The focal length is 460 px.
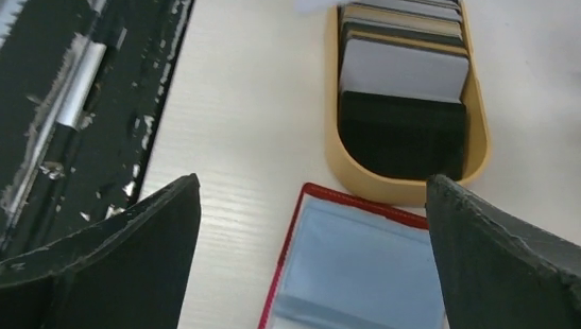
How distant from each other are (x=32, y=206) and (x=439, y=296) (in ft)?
0.80

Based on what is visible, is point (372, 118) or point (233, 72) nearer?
point (372, 118)

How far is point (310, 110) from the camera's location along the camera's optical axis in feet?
1.08

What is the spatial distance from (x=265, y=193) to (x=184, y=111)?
0.268ft

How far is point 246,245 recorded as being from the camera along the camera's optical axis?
28.4 centimetres

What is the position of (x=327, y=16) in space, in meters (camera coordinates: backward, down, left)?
(-0.366, -0.121, -0.030)

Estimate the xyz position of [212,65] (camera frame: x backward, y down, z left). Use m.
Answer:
(-0.339, -0.074, 0.057)

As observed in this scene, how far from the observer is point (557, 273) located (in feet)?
0.23

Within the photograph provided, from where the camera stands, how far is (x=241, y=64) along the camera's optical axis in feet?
1.12

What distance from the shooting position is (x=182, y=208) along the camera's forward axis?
12.9cm

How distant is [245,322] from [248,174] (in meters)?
0.09

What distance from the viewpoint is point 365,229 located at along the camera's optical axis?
28.3cm

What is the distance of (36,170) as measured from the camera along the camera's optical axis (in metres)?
0.29

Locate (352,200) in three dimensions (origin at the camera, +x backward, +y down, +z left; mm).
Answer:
(-299, 23, -40)

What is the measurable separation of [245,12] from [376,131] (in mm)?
151

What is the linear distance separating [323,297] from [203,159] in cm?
11.7

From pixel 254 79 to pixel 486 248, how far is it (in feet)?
0.87

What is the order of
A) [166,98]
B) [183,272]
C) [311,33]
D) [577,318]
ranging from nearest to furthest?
[577,318], [183,272], [166,98], [311,33]

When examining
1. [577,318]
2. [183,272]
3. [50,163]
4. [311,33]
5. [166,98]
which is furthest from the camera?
[311,33]

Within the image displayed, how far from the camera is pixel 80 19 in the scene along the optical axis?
13.42 inches

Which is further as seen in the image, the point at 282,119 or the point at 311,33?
the point at 311,33

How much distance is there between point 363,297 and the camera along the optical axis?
0.868ft

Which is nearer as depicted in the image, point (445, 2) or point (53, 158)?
point (53, 158)
